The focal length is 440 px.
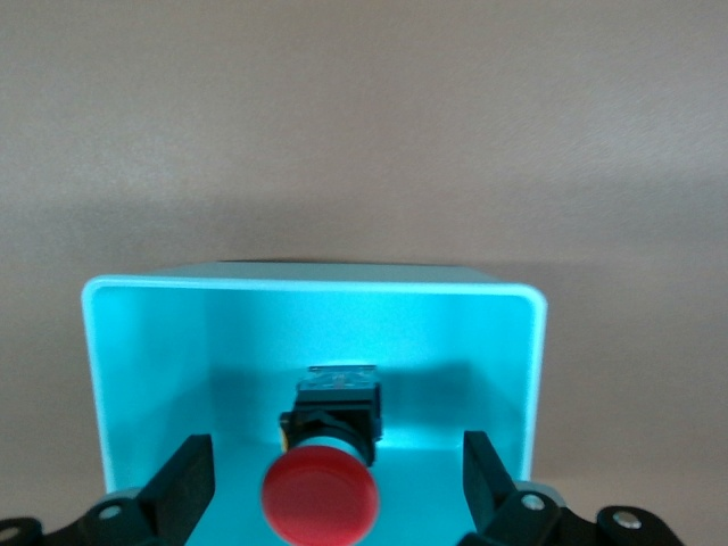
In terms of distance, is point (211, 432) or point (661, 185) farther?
point (211, 432)

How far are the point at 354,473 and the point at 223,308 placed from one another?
0.106 meters

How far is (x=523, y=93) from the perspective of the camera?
18.7 centimetres

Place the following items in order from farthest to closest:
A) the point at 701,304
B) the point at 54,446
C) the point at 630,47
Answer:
the point at 54,446
the point at 701,304
the point at 630,47

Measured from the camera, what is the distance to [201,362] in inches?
8.21

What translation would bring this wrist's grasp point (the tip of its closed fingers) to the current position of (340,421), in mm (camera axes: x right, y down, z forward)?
(0, -7, 6)

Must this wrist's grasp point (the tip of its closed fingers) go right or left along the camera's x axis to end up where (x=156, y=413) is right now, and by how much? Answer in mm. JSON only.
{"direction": "left", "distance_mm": 73}

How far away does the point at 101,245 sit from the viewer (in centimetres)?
20.8

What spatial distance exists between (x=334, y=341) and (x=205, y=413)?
72 millimetres

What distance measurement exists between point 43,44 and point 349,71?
0.440 feet

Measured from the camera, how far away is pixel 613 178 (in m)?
0.192

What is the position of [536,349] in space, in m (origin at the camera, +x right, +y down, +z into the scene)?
(0.052, 0.022, 0.136)

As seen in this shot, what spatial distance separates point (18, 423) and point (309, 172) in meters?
0.202

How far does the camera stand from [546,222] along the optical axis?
197 mm

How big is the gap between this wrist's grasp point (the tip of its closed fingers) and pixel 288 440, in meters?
0.020

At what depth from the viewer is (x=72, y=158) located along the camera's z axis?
20.0cm

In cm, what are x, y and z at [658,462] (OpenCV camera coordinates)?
(14.5, 9.2, 21.8)

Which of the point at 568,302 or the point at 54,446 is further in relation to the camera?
the point at 54,446

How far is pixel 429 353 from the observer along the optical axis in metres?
0.209

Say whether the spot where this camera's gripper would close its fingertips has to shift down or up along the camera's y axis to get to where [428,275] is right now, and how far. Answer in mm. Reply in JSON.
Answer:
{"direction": "up", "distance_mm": 63}

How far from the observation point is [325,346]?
21.2 centimetres

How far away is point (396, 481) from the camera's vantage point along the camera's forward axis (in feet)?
0.651

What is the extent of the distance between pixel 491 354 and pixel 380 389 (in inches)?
2.07

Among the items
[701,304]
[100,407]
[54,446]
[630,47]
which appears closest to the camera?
[100,407]

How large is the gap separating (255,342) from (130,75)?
0.132 m

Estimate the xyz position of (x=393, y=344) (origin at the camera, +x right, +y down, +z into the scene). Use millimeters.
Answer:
(12, 31, 210)
